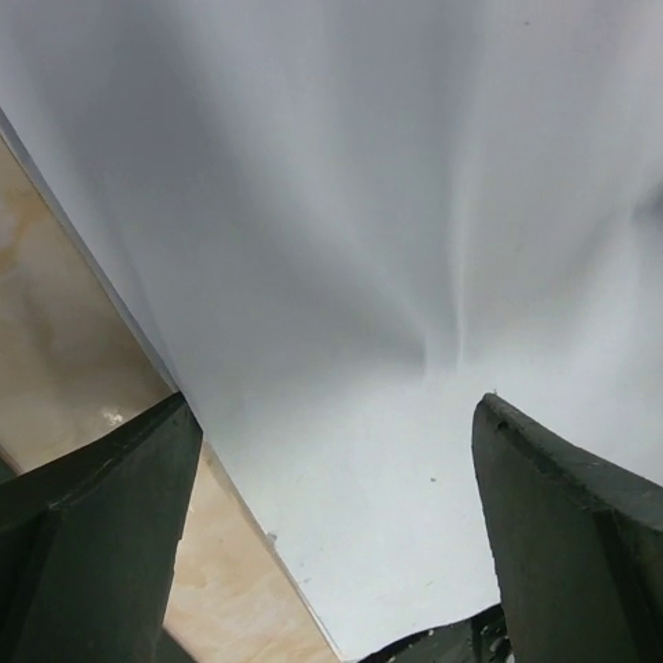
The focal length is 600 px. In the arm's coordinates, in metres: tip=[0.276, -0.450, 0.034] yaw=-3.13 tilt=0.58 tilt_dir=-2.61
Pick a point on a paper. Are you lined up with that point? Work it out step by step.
Paper: at (373, 189)
Where the gripper would land: (303, 378)
Gap right in the image ≈ 0.017 m
Gap up in the image ≈ 0.051 m
Image right, in the arm's axes = (cos(yaw), sin(yaw)) = (cos(-3.13), sin(-3.13)) = (-1.000, -0.012)
Image up, in the arm's axes = (-sin(yaw), cos(yaw)) = (0.012, -1.000)
Move = gap right · image right + gap up · image up = 0.017 · (-1.000, -0.012) + 0.051 · (0.012, -1.000) = (-0.016, -0.051) m
Target = tip + move = (0.276, -0.450) + (-0.016, -0.051) = (0.260, -0.501) m
Distance to move = √((-0.016)² + (-0.051)²) = 0.053 m
Lined up (within 0.02 m)? 0.053 ≥ 0.02, so no
